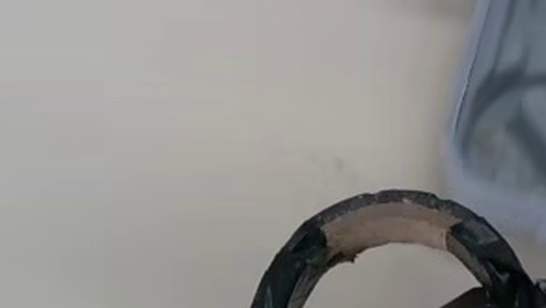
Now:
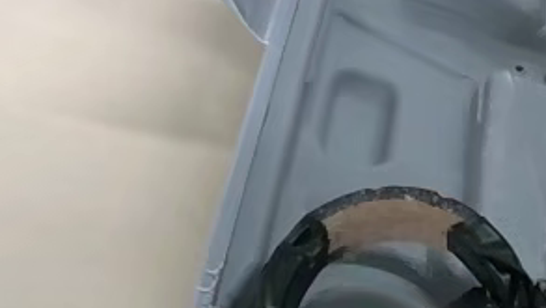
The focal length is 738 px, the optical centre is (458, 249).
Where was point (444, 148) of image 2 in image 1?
out of view
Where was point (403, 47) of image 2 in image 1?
out of view
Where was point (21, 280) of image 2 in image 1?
[352, 95]
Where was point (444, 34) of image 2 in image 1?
out of view
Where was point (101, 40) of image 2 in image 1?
out of view
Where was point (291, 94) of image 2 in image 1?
out of view
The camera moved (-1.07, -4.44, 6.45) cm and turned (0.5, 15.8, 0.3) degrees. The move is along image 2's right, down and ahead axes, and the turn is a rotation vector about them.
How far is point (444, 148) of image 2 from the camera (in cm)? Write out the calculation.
Match in image 1: out of view, so can't triangulate
Depth ≈ 15.0 cm
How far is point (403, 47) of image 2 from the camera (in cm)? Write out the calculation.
Match in image 1: out of view, so can't triangulate
Depth ≈ 15.8 cm
